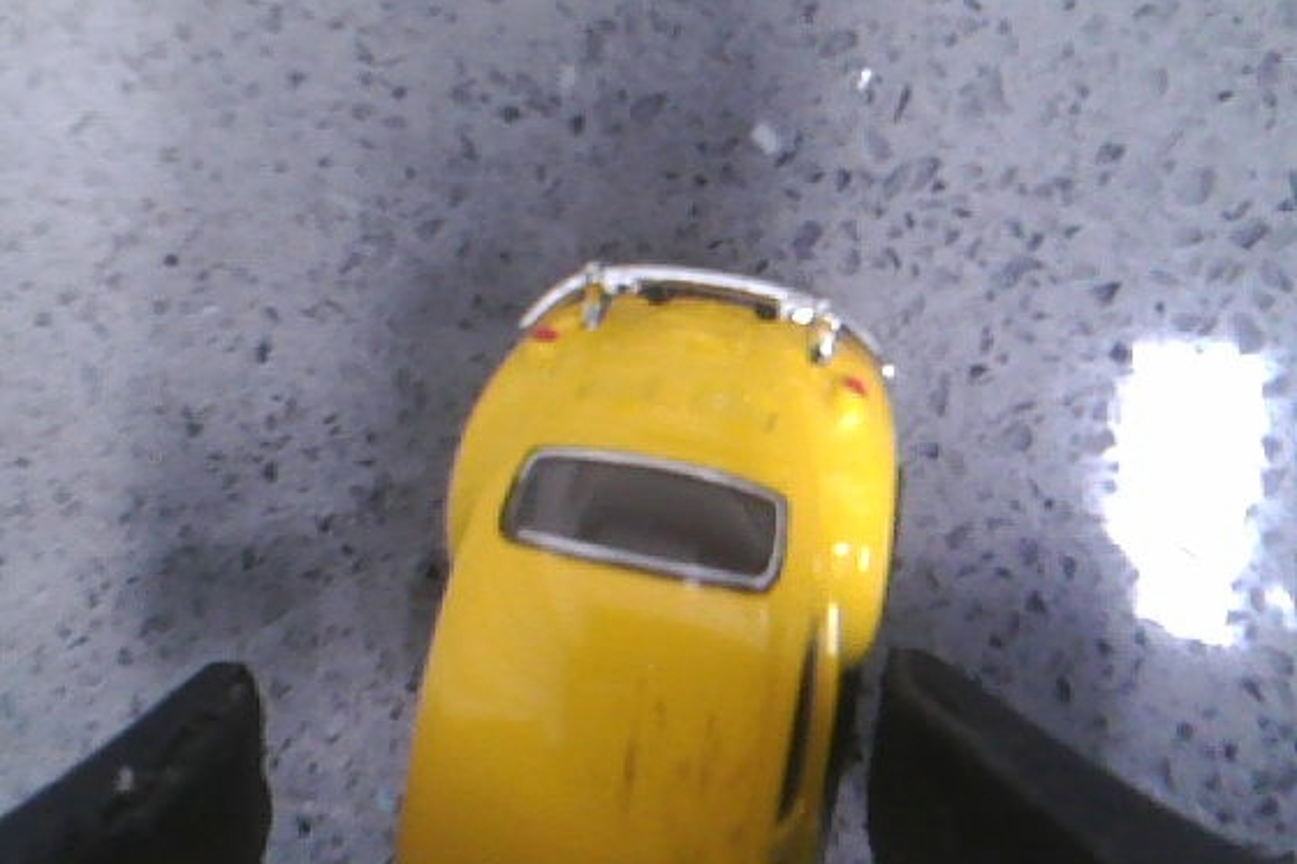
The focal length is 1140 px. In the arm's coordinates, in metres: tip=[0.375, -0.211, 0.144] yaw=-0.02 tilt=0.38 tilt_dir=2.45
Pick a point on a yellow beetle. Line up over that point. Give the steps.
Yellow beetle: pixel (672, 499)
Going straight down, the gripper lands at: (553, 795)
Error right in the image: about 0.012 m
Error up in the image: about 0.032 m
Image right, in the arm's axes = (cos(yaw), sin(yaw)) = (cos(-0.02), sin(-0.02)) = (1.000, -0.020)
Image up, in the arm's axes = (-sin(yaw), cos(yaw)) = (0.020, 1.000)
Move = error right * image right + error up * image up = 0.012 * (1.000, -0.020) + 0.032 * (0.020, 1.000) = (0.013, 0.032) m
Goal = tip + move = (0.375, -0.211) + (0.013, 0.032) = (0.388, -0.179) m
Length of the move = sqrt(0.013^2 + 0.032^2) = 0.035 m
Lined up before the move (within 0.02 m)? 0.035 >= 0.02, so no
